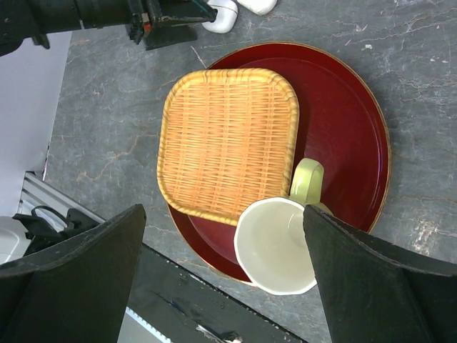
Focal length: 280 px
* **the cream cup seen at column 277, row 245 offset from gripper (L/R):** 5 cm right
* **TCP advance needed to reach the green handle seen at column 307, row 180:** 7 cm
* **the green handle seen at column 307, row 180 horizontal side vs hand:** Right
* **forward fingertip travel left to the cream cup seen at column 277, row 245:** 4 cm
